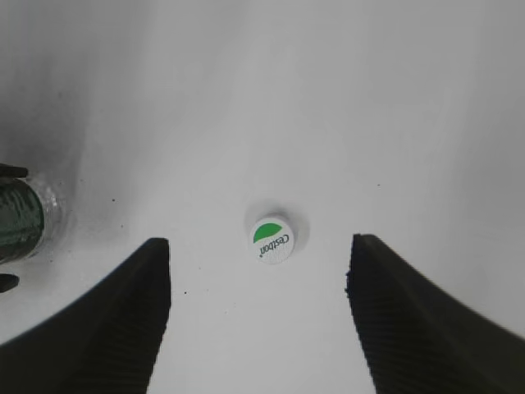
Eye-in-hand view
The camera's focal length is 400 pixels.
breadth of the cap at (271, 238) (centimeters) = 2.9
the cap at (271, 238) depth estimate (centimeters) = 27.6
